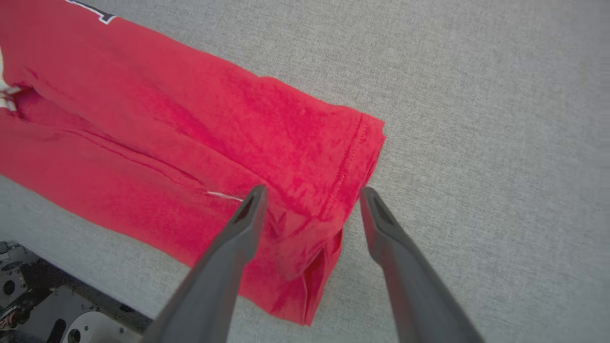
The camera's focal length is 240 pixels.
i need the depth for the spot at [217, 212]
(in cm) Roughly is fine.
16 centimeters
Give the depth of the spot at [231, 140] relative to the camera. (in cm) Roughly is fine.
16 centimeters
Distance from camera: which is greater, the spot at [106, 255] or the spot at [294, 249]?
the spot at [106, 255]
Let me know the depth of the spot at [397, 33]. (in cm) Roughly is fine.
18 centimeters
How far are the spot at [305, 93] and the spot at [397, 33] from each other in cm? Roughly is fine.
9 centimeters
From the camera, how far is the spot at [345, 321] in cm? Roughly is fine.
15 centimeters
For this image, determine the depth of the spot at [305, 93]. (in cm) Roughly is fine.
17 centimeters
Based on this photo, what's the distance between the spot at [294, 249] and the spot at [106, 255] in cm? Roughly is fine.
15 centimeters
